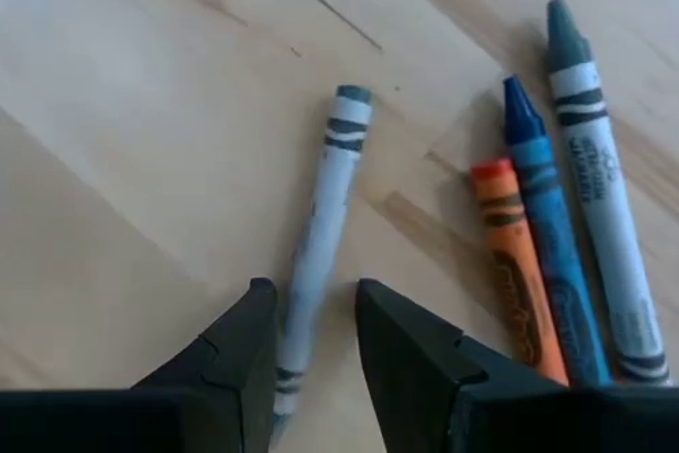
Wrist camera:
Let me know the length of the grey-white crayon at (316, 208).
a. 6 cm
b. 9 cm
Answer: b
From this vantage point, how far off is the grey-white crayon at (316, 208)?
a. 11 cm
b. 5 cm
c. 23 cm
Answer: a
